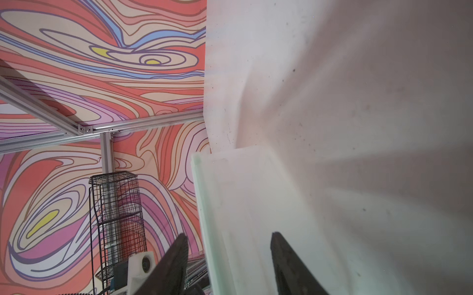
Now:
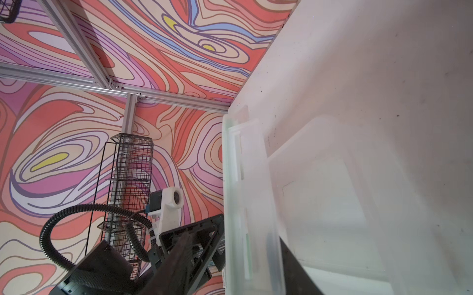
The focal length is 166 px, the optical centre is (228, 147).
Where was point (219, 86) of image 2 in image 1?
[184, 95]
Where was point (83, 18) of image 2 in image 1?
[20, 77]
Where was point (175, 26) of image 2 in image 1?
[108, 53]
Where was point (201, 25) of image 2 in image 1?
[132, 43]
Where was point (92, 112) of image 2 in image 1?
[72, 162]
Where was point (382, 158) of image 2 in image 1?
[300, 132]
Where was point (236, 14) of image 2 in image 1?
[158, 19]
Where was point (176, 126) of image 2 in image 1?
[156, 148]
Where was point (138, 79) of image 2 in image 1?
[104, 116]
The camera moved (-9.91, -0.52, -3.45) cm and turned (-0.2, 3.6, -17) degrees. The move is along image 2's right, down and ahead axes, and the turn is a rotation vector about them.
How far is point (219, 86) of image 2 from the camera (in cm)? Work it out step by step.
In image 1: (184, 95)
Lens distortion: small
Corrected for the turn = (184, 95) rotated by (0.2, -3.6, 17) degrees = (190, 81)
Parallax in x = 190 - 219 = -29 px
Pixels from centre = 190 - 228 = -38 px
Depth = (focal length * move right - pixels from centre * move ahead) / parallax = (166 * (-9.91) - (-38) * (-3.45)) / (-29) = (-1645.06 - 131.1) / (-29) = -1776.16 / (-29) = 61.2 cm
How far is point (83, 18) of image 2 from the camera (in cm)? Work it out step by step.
In image 1: (20, 77)
Lens distortion: small, but non-square pixels can throw off triangulation
Depth ~ 38.5 cm
